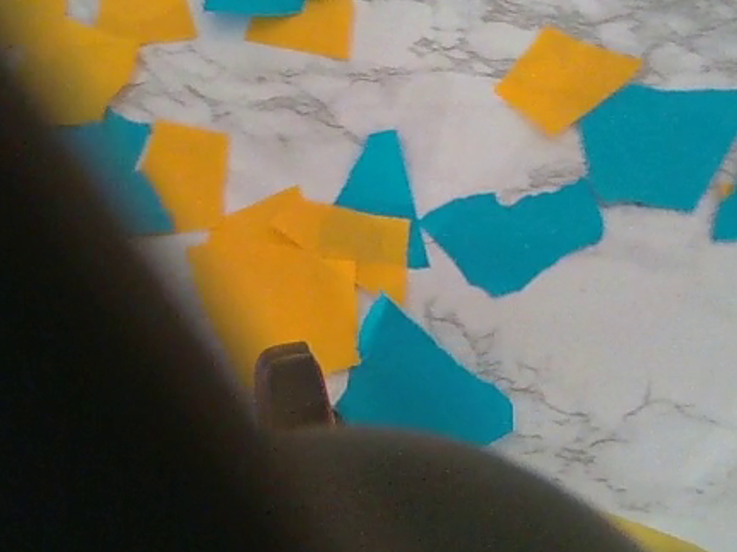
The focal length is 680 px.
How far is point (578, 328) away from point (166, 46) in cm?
23.6

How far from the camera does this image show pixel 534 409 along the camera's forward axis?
273 mm

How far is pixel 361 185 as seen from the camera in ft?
0.994

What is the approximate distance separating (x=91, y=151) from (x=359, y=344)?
0.507 feet

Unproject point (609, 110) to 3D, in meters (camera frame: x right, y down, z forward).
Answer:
(0.114, -0.079, 0.318)

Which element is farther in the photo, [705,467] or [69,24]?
[69,24]

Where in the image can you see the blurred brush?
(442, 530)

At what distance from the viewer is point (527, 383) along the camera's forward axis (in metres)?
0.276

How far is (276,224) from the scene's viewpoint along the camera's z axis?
0.970ft

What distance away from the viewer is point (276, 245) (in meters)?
0.292

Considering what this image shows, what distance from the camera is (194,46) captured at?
326 mm

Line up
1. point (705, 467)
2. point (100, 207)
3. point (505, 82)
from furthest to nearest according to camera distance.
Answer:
point (505, 82)
point (100, 207)
point (705, 467)

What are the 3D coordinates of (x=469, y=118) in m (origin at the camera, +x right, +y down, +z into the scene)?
(0.048, -0.074, 0.316)

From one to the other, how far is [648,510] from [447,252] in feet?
0.410

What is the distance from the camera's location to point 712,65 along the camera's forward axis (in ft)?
1.077

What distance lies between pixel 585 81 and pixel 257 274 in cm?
18.3

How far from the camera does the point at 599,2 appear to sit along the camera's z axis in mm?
340

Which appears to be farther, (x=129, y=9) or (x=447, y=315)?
(x=129, y=9)
